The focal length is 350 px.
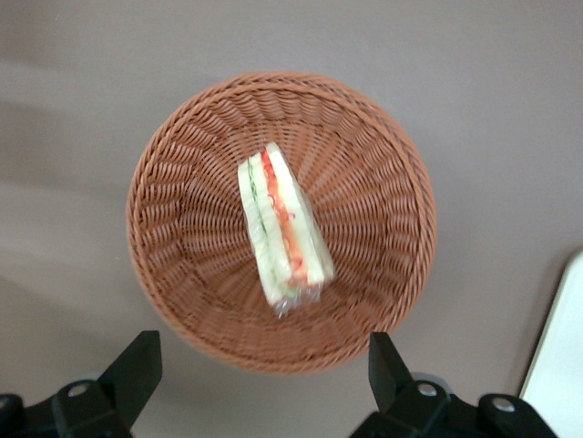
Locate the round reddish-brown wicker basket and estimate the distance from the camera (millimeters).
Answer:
[174, 265], 374 millimeters

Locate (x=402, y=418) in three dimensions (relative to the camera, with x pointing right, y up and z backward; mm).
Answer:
(27, -49, -89)

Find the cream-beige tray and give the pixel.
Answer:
[560,366]

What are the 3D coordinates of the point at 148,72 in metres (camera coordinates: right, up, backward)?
(-0.149, 0.155, -0.361)

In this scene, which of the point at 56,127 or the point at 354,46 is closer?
the point at 354,46

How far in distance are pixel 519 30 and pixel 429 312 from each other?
30.1 centimetres

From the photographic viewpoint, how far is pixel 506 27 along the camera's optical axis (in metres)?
0.341

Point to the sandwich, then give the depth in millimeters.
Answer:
(281, 229), 286 millimeters

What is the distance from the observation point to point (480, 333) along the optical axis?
404 millimetres

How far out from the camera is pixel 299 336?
38.2 centimetres

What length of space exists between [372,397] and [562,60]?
1.357 feet

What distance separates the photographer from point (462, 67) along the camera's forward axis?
1.145ft

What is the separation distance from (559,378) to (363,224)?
0.298 metres

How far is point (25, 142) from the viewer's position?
0.380 meters

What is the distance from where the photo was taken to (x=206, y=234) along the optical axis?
14.88 inches

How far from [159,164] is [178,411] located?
1.018 ft

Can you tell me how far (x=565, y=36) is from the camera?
34.0 cm

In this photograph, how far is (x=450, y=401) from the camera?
0.101 m

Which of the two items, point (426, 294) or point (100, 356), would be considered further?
point (100, 356)
